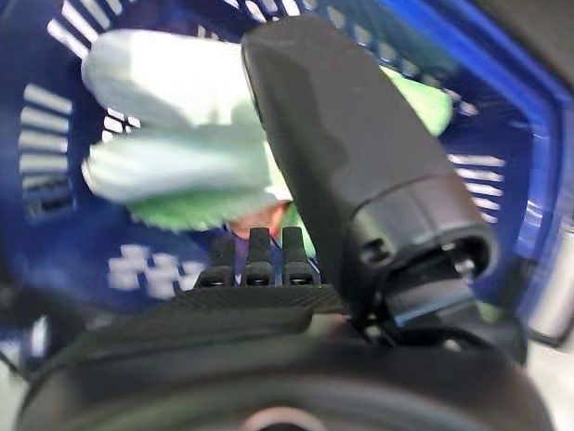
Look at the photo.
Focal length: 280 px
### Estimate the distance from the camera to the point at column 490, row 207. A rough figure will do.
30 cm

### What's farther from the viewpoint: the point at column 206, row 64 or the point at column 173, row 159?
The point at column 173, row 159

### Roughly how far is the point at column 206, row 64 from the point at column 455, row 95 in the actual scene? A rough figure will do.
23 cm

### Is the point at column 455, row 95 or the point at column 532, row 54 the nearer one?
The point at column 532, row 54

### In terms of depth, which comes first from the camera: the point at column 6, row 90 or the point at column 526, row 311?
The point at column 6, row 90

